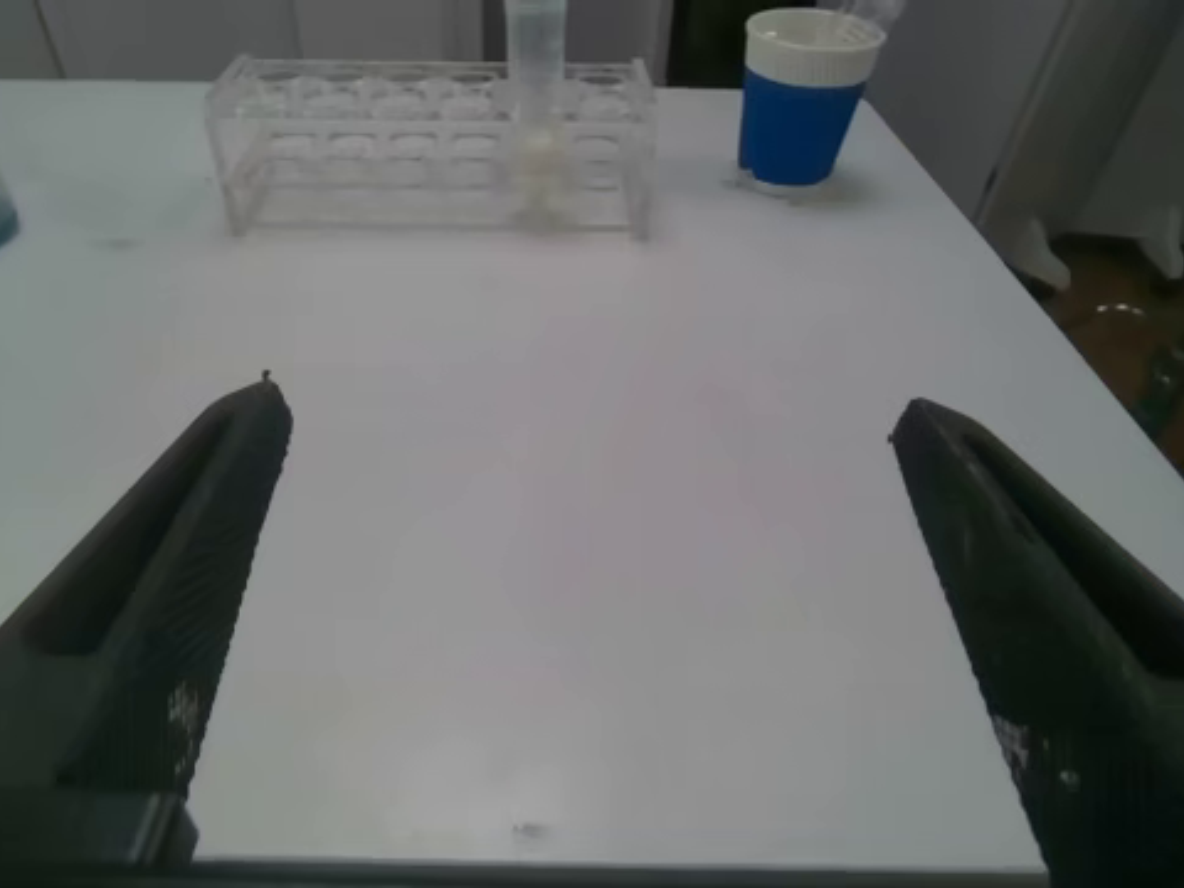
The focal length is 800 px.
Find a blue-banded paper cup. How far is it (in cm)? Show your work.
Pixel: (812, 50)
Edges: (742, 99), (853, 107)
Span in pixels = √((853 − 742)² + (107 − 99)²) = 111 px
True span ≈ 6.2 cm
Distance from the camera = focal length × true span ÷ span in pixels = 800 × 6.2 ÷ 111 = 44.7 cm
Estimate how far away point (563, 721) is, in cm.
23.9
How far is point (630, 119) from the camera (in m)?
0.425
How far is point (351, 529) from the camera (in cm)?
29.3
